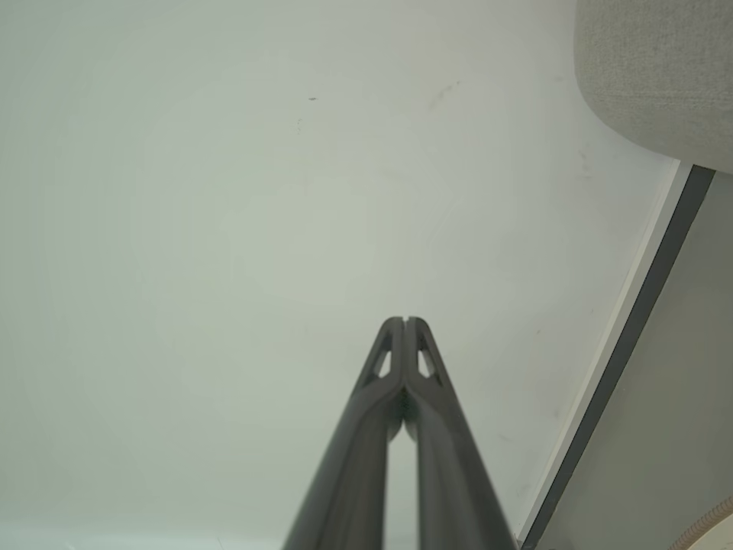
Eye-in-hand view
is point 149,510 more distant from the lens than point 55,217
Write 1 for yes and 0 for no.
1

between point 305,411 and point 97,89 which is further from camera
point 305,411

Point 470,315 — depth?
61.9 centimeters

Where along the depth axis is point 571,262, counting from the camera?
57.0 centimeters

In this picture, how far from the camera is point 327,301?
62.5 centimeters

